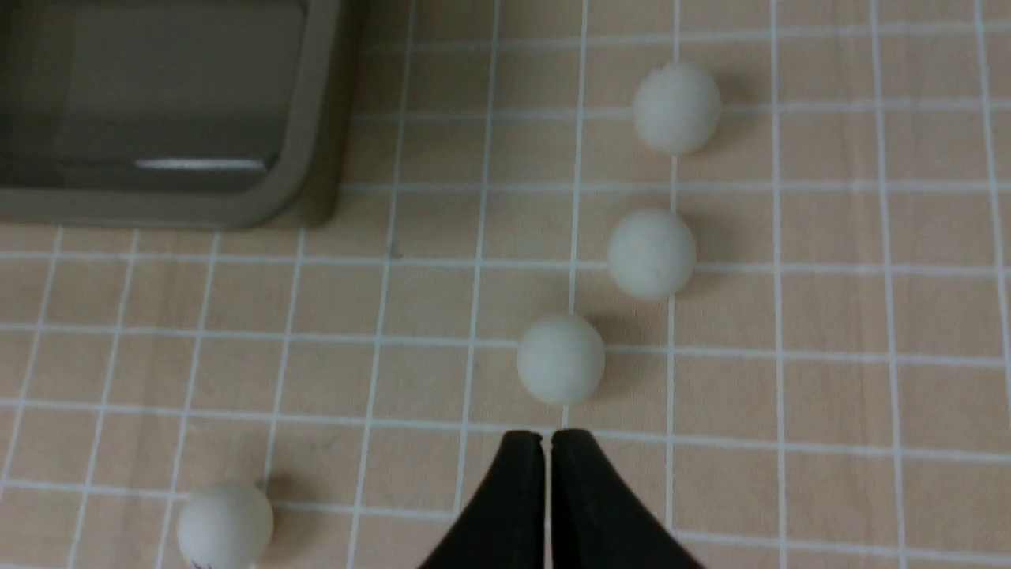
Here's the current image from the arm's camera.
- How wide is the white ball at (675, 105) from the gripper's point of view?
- approx. 4.0 centimeters
